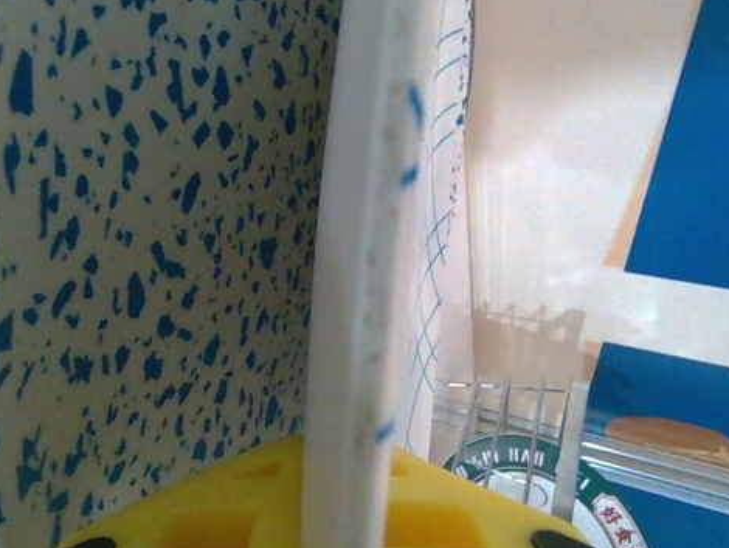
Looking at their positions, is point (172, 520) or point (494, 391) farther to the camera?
point (494, 391)

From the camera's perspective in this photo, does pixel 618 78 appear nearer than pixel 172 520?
No

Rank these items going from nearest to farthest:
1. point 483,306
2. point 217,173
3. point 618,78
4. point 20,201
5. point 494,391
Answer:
point 20,201
point 217,173
point 618,78
point 494,391
point 483,306

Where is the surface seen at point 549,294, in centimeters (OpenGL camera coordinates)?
(17.5, -1.8, -59.6)

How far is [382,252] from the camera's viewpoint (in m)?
0.056

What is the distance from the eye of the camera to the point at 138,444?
0.100 m

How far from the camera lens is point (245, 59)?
11.0cm

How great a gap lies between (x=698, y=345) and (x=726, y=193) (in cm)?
20.9

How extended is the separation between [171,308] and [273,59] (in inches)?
2.14

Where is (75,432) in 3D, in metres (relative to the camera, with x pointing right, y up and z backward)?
(-0.040, -0.022, -0.083)

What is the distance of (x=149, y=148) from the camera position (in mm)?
89

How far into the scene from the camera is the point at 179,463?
0.114 m

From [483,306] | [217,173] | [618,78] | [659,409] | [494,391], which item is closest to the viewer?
[217,173]

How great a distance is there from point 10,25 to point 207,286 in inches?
2.43

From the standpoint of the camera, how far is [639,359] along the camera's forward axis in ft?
2.114

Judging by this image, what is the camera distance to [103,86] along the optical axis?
0.075 metres

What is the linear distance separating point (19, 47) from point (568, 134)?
1.361ft

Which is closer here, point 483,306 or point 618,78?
point 618,78

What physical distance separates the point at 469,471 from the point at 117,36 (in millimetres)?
482

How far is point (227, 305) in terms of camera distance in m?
0.121

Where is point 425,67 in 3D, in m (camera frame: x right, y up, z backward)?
(0.006, 0.020, -0.057)

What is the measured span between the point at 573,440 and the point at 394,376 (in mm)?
474

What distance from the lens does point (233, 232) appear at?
0.118 metres
